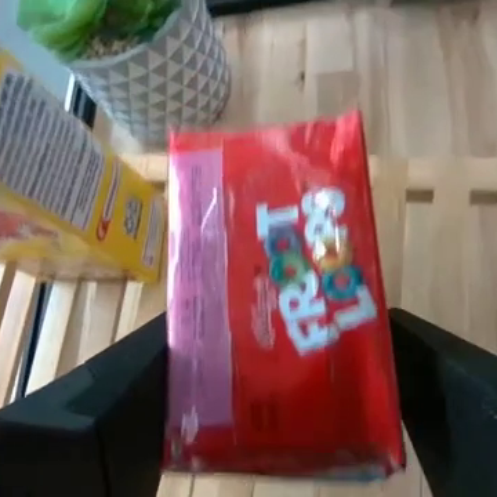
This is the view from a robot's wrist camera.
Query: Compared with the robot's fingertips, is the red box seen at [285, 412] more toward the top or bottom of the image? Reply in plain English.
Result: The red box seen at [285, 412] is closer to the bottom edge than the robot's fingertips.
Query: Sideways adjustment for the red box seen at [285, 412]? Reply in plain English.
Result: 0.4 centimeters left or so.
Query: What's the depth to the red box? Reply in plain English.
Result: Maybe 7.8 centimeters.
